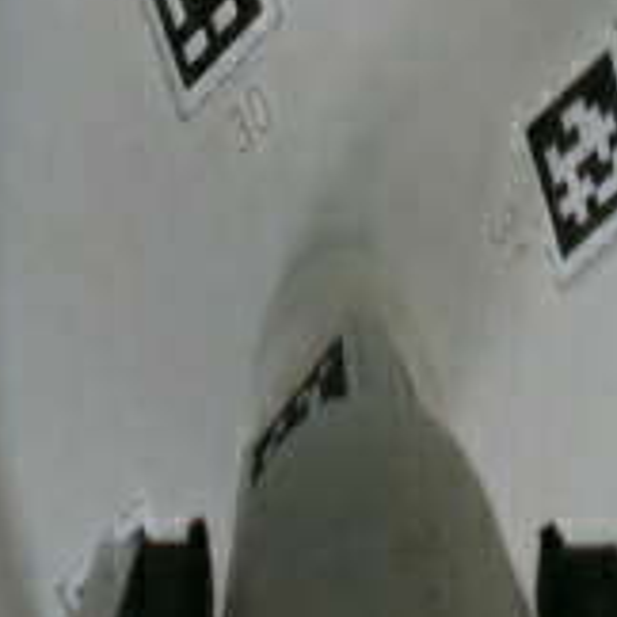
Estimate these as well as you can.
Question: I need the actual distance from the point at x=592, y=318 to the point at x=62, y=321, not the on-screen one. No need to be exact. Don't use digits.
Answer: five inches

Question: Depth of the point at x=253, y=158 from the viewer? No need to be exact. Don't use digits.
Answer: five inches

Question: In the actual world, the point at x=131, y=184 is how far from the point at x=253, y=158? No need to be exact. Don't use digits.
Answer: one inch

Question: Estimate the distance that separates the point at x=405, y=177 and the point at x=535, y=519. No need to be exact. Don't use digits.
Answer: two inches

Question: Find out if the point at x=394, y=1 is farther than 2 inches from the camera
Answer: yes

